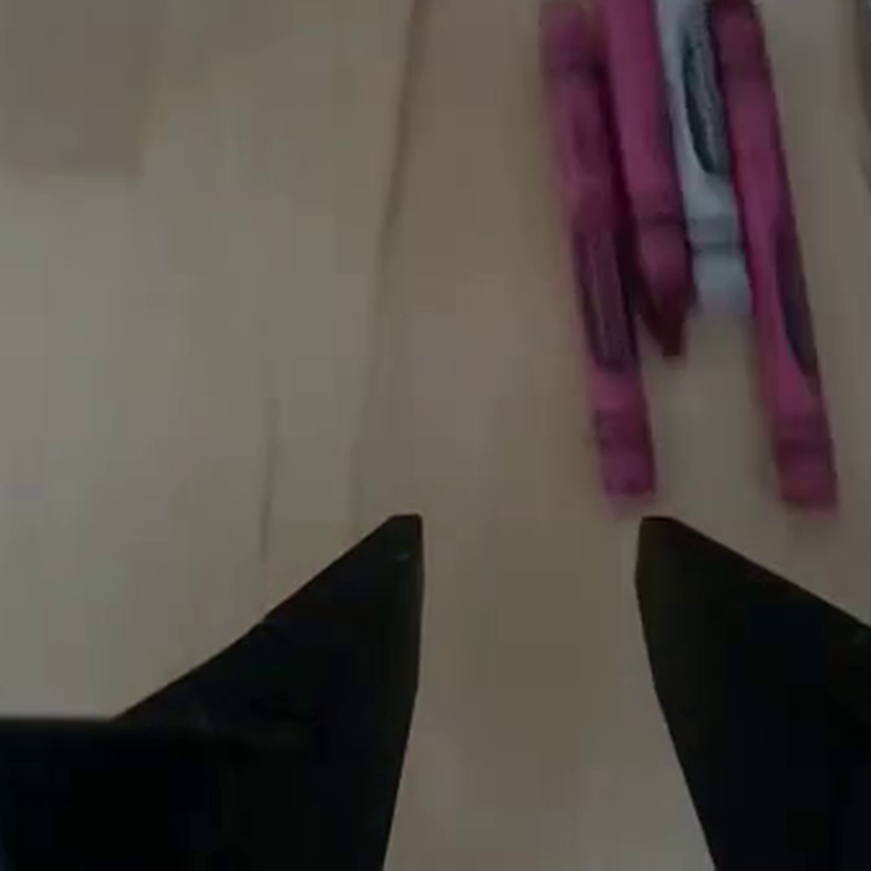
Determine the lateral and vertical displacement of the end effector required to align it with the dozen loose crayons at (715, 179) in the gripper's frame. right by 0.030 m and up by 0.045 m
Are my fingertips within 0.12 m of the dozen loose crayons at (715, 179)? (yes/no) yes
